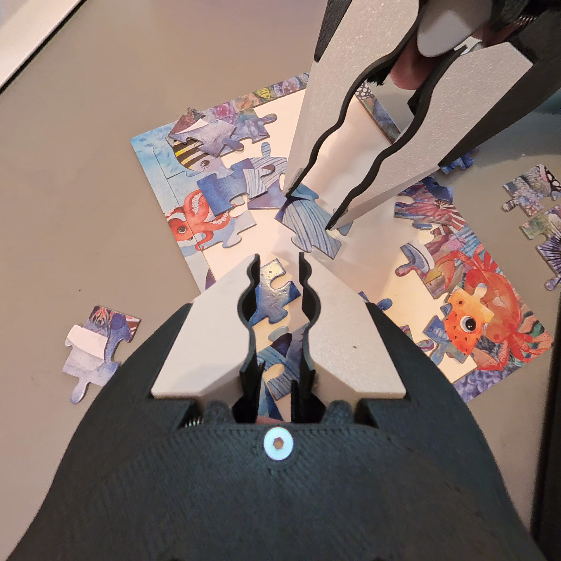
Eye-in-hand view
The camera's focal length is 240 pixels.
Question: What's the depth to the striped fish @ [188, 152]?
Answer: 198 millimetres

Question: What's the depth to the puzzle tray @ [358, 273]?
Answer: 182 millimetres

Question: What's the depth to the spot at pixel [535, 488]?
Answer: 155 millimetres

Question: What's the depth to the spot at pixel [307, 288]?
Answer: 103 millimetres

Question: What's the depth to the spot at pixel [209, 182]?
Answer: 189 millimetres

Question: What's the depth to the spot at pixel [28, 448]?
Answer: 147 millimetres

